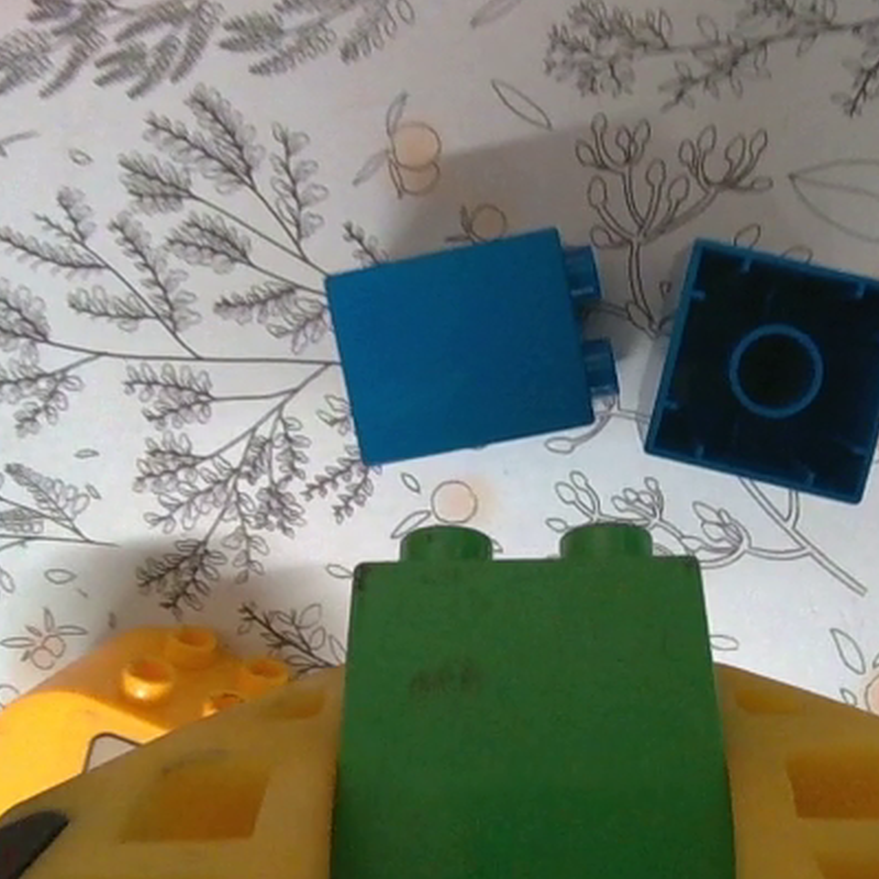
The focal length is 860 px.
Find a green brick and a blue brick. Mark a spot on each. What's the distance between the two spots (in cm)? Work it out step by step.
Green brick: at (535, 761), depth: about 6.4 cm
Blue brick: at (787, 348), depth: about 12.6 cm
Difference across the image: about 5.1 cm
Depth difference = 12.6 - 6.4 = 6.2 cm
Distance = sqrt(difference across the image^2 + depth difference^2) = sqrt(5.1^2 + 6.2^2) = 8.0 cm
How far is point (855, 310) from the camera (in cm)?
12.2
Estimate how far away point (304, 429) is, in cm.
17.2
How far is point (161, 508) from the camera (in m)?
0.177
